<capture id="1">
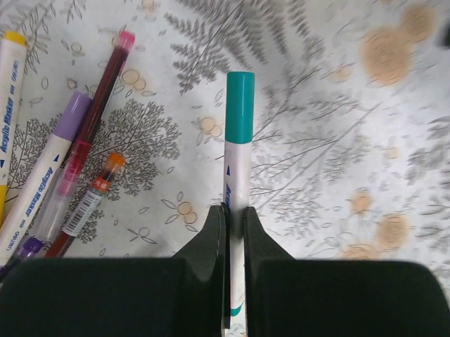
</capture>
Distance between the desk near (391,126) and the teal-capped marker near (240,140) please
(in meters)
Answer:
Roughly 0.167 metres in a straight line.
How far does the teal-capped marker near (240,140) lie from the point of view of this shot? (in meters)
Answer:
0.132 metres.
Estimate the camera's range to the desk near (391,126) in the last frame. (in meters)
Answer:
Maybe 0.237 metres.
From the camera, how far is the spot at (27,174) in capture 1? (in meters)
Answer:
It's roughly 0.198 metres from the lens.
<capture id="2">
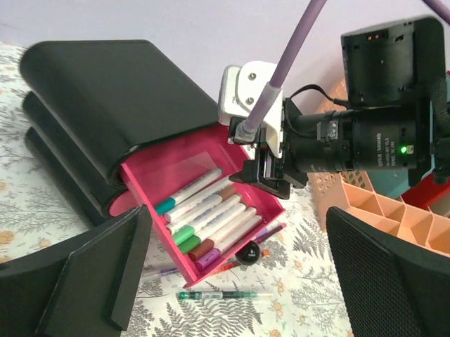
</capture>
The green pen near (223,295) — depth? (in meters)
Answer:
Depth: 0.423 metres.
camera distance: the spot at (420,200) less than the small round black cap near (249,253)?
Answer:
No.
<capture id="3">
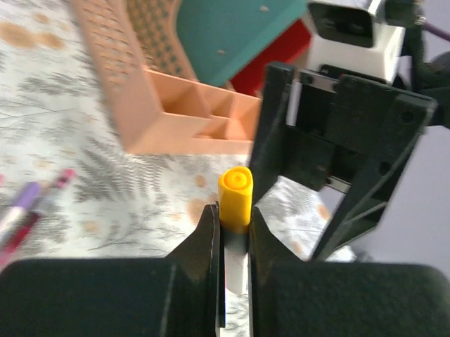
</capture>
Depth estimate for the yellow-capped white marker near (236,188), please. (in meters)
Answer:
0.108 metres or so.
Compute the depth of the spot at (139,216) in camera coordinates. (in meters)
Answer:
Looks like 0.360 metres.
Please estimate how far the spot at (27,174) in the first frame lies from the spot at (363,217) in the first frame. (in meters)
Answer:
Just about 0.241 metres.
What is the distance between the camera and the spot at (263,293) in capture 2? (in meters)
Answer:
The spot at (263,293) in capture 2 sits about 0.447 metres away.
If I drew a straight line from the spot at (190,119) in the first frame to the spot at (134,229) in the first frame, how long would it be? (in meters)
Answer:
~0.084 metres
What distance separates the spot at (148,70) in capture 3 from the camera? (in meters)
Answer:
It's roughly 0.364 metres from the lens.
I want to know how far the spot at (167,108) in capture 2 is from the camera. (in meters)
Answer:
0.367 metres from the camera.
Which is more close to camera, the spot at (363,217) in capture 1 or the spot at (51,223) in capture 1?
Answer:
The spot at (51,223) in capture 1.
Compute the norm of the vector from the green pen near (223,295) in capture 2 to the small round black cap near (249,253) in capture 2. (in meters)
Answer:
They're about 0.113 metres apart.
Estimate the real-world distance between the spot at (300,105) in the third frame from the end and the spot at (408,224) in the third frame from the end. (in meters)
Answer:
About 0.135 metres.
